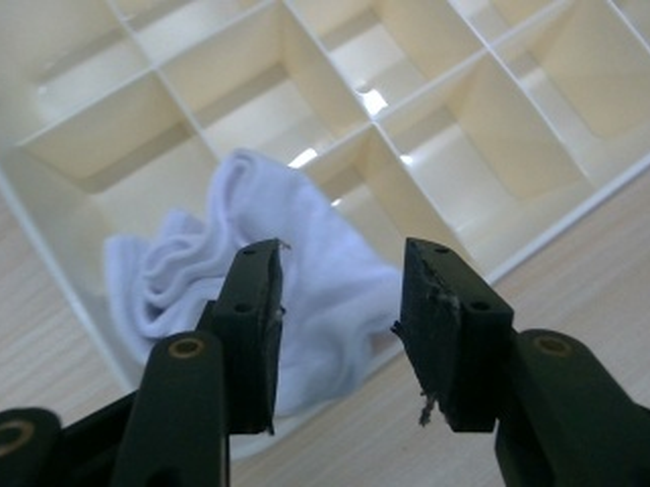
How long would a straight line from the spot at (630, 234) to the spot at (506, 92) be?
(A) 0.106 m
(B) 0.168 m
A
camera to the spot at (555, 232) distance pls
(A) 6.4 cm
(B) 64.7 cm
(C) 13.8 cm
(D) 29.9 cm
C
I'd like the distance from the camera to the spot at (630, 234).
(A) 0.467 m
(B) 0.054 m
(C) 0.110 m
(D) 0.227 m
D
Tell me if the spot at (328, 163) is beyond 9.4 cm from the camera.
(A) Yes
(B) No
A
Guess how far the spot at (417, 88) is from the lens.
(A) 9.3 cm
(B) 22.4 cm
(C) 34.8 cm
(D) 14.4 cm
B
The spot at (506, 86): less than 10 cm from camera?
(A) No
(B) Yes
A
